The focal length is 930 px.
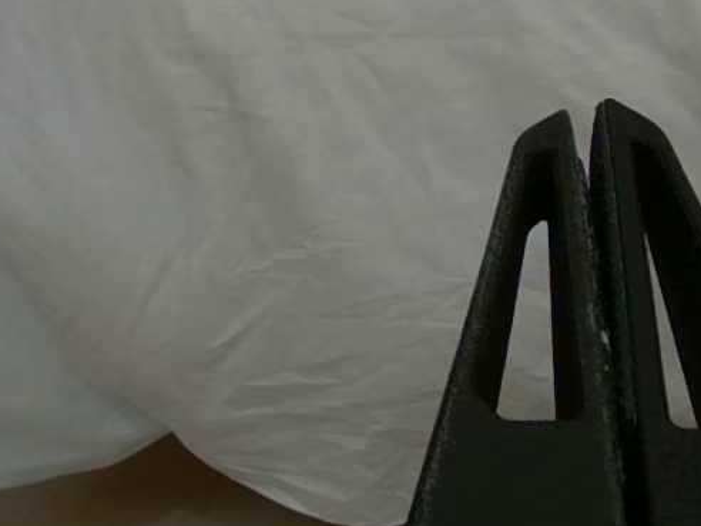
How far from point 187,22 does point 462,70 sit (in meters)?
0.192

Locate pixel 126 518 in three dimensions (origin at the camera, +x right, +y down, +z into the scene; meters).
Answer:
(-0.216, 0.252, 1.001)

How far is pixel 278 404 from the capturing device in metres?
0.685

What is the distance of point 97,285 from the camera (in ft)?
2.245

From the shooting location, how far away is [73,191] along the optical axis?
2.204 feet

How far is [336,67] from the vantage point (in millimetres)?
601

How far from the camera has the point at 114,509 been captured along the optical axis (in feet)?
3.328

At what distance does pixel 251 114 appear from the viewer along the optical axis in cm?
62.3

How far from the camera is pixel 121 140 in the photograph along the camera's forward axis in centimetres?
66.0

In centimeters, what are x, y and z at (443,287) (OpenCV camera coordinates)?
(6.2, 1.5, 59.6)

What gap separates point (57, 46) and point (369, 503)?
0.391 metres

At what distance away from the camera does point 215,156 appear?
63.8 cm

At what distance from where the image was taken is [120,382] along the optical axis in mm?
729

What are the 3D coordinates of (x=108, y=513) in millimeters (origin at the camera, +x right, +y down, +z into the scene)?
(-235, 250, 1013)

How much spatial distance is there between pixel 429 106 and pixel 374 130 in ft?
0.130

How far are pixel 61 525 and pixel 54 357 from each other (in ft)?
1.104
